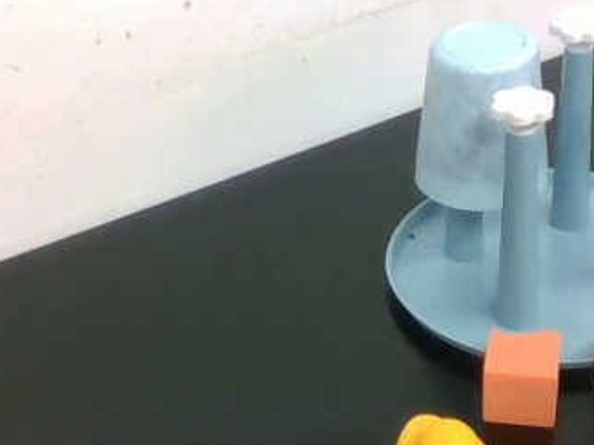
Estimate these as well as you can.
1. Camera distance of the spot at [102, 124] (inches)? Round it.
29 in
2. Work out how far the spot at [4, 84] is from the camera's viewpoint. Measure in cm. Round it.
70 cm
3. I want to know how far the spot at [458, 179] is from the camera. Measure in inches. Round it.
26 in
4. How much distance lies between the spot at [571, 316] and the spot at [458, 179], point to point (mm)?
105 mm
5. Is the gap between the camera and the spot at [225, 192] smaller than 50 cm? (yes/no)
no
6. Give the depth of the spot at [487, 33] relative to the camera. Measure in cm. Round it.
63 cm
